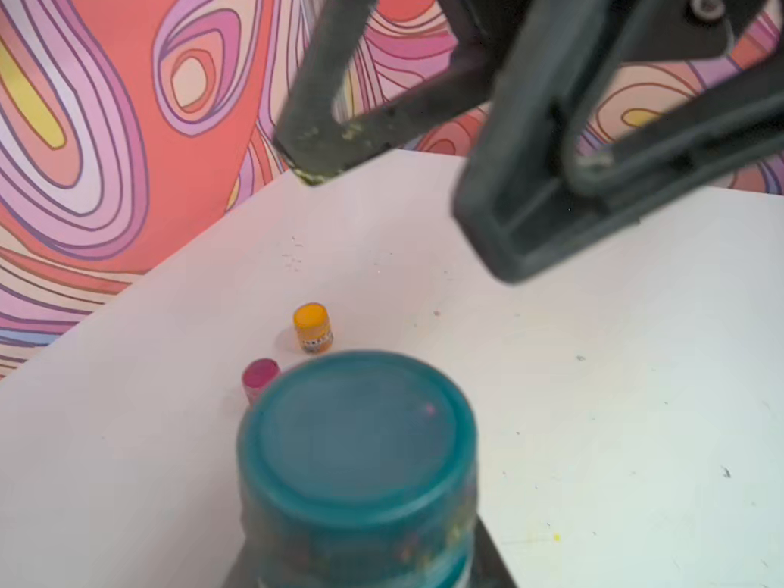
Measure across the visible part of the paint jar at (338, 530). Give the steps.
Actual size ≈ 2.9 cm
Edge pixels: (245, 530), (473, 530)
Size in the image = 473 - 245 = 228 px
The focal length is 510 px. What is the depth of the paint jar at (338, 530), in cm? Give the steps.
Distance = focal length · actual size / size in the image = 510 · 2.9 / 228 = 6.5 cm
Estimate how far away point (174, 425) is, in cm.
44.9
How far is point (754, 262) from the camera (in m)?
0.487
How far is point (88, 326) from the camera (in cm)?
58.8
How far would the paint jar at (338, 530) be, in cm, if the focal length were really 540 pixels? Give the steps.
Distance = focal length · actual size / size in the image = 540 · 2.9 / 228 = 6.9 cm
